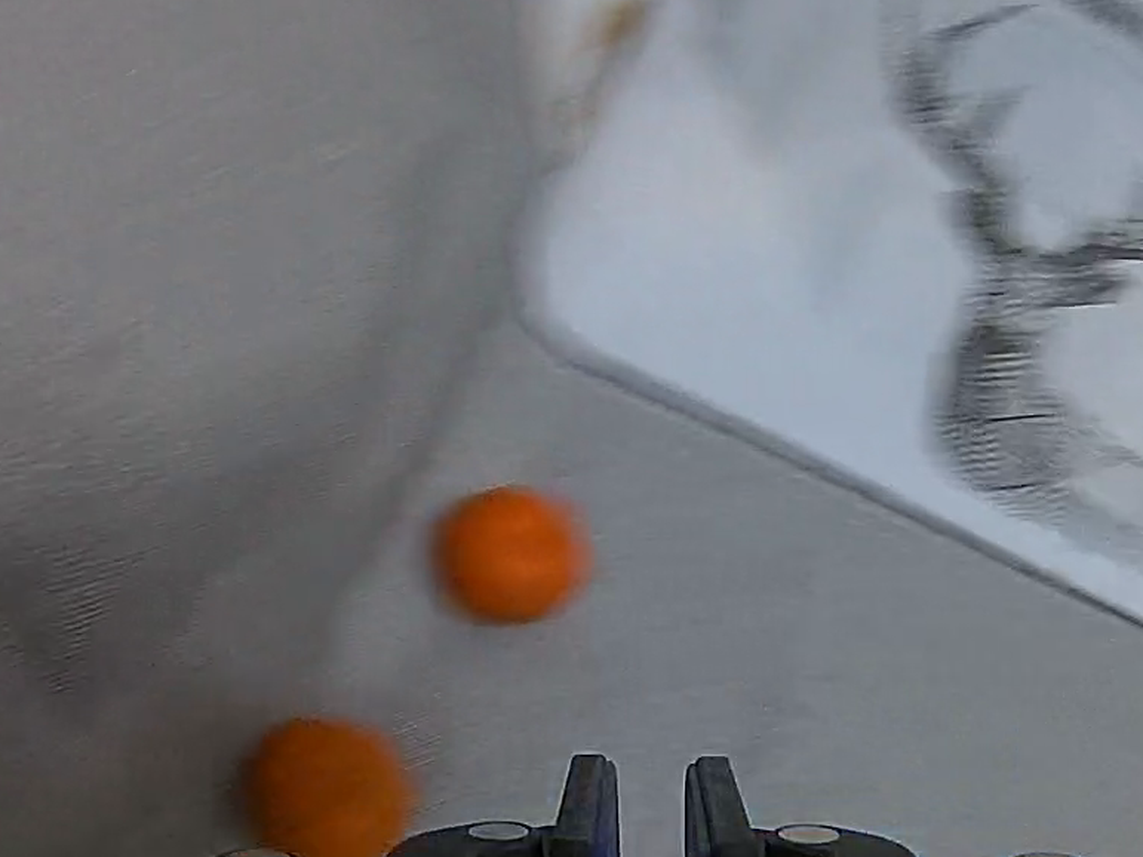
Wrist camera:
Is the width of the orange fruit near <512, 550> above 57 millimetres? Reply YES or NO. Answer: NO
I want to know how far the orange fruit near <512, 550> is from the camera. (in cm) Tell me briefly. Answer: The z-distance from the camera to the orange fruit near <512, 550> is 28.7 centimetres.
